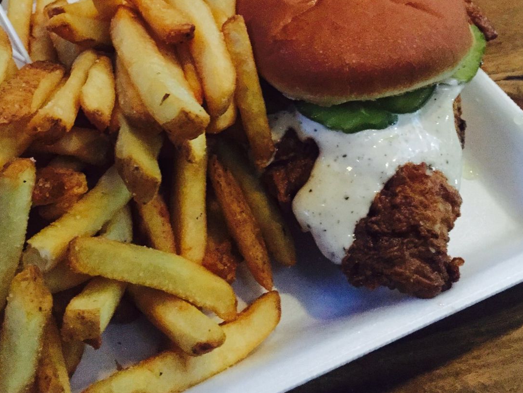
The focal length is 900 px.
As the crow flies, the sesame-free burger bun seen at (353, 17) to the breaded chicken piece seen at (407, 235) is 94 millimetres.
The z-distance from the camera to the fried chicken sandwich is 388 millimetres.
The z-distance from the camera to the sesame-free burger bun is 384 millimetres.
